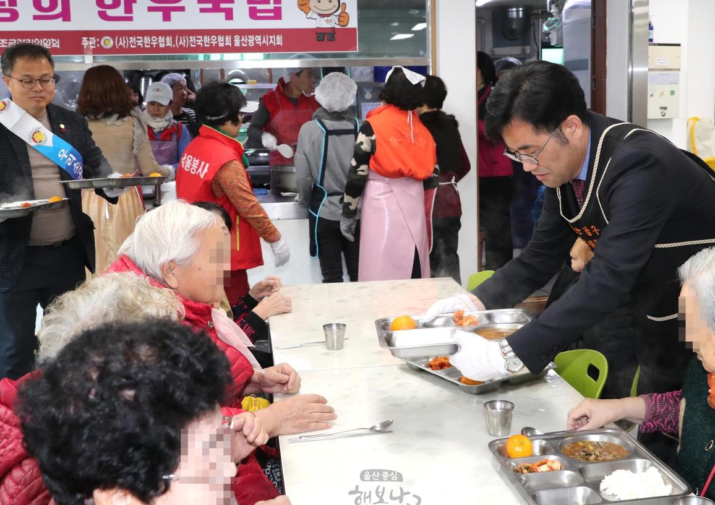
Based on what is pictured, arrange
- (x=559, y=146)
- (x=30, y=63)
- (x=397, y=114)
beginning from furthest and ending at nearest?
1. (x=397, y=114)
2. (x=30, y=63)
3. (x=559, y=146)

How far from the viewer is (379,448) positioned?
6.25 ft

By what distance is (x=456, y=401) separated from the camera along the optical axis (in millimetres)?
2200

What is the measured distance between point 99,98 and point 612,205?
3445 millimetres

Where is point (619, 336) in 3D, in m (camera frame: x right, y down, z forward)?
(0.86, 0.28, 2.67)

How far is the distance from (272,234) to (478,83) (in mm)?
2196

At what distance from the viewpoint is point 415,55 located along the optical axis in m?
5.48

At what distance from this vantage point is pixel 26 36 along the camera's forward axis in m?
5.20

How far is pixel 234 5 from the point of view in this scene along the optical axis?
208 inches

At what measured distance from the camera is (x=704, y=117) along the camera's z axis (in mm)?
5794

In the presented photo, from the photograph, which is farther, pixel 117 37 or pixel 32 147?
pixel 117 37

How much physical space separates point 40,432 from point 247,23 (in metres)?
4.61

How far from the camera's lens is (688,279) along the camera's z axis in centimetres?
178

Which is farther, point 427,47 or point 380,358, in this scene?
point 427,47

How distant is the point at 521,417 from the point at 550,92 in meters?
0.82

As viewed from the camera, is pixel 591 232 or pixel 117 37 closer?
pixel 591 232

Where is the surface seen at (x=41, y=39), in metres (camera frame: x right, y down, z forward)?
(-1.93, -1.30, 5.18)

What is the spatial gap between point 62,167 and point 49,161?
6cm

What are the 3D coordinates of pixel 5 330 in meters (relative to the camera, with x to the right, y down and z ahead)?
(-1.50, 0.33, 3.57)

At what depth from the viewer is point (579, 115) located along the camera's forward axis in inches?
85.6

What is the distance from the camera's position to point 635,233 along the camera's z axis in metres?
2.10

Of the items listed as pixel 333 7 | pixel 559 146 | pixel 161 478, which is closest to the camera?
pixel 161 478

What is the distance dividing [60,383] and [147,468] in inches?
6.0
